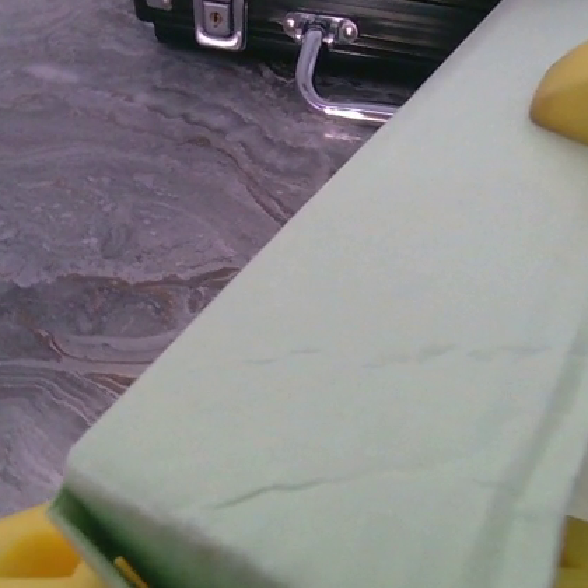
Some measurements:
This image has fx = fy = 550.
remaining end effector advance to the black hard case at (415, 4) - 8.0 in
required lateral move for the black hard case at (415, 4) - Right
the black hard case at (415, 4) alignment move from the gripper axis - Right: 2.3 in, up: 3.2 in
